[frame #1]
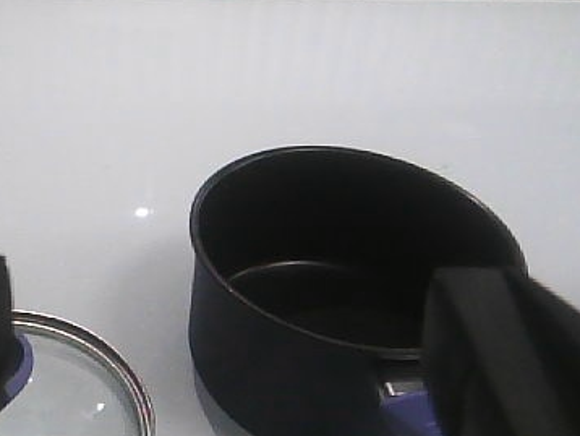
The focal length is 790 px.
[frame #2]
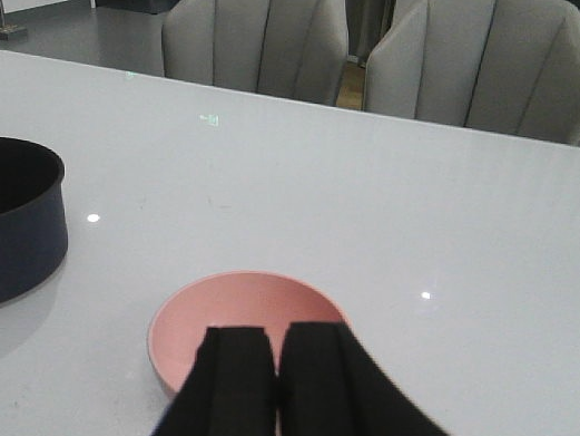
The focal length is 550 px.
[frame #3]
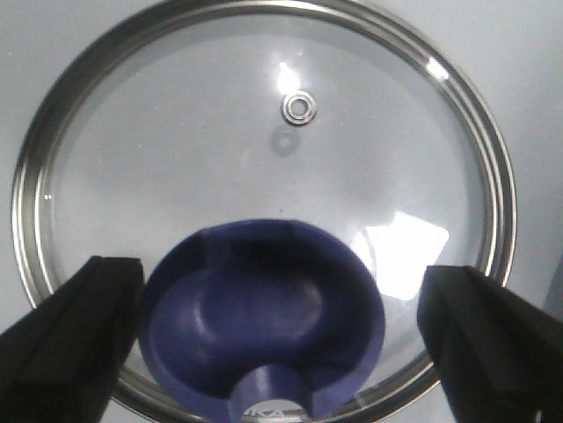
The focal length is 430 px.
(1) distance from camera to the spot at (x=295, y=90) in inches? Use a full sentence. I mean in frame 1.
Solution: The camera is separated from the spot at (x=295, y=90) by 28.9 in.
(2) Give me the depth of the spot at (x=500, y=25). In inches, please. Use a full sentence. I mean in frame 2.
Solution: By my estimate, the spot at (x=500, y=25) is 47.9 in from the camera.
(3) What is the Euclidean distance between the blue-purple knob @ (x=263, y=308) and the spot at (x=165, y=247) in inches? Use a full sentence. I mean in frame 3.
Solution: The estimated distance from the spot at (x=165, y=247) to the blue-purple knob @ (x=263, y=308) is 2.5 in.
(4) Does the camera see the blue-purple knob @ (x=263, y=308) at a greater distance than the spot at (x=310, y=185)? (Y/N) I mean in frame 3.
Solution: N
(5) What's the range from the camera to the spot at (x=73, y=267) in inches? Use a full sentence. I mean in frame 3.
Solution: The spot at (x=73, y=267) appears at a camera distance of 6.5 in.
